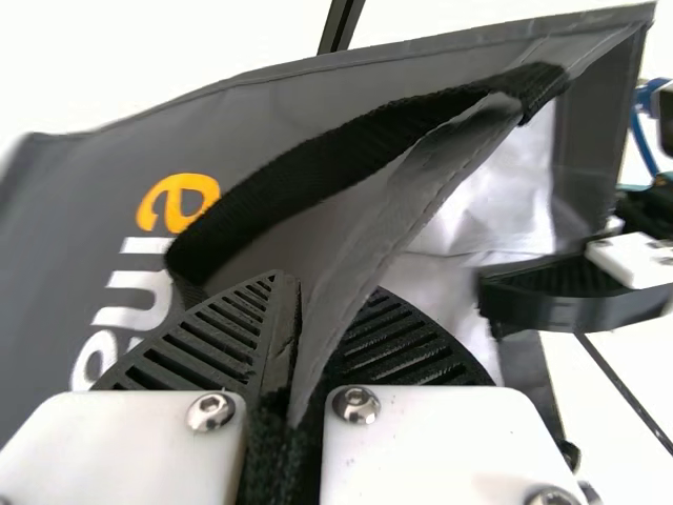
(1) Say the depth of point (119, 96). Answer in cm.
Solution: 34.5 cm
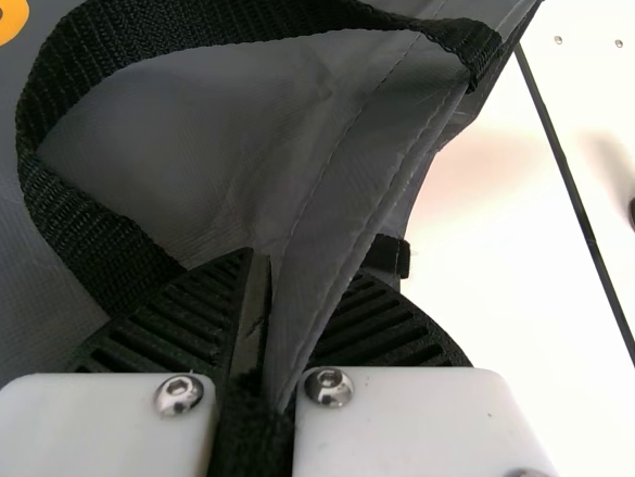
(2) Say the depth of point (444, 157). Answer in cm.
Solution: 43.1 cm
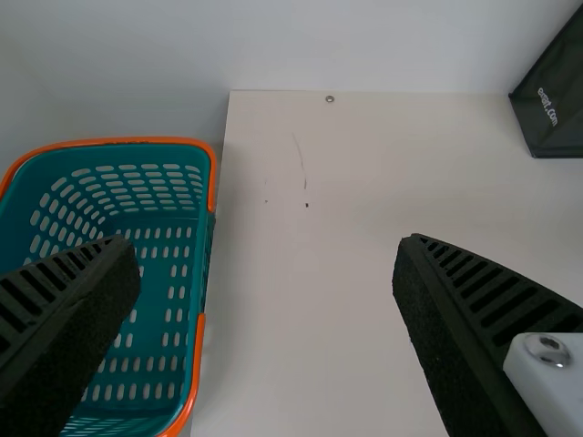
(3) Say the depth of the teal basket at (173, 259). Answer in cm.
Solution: 59.5 cm
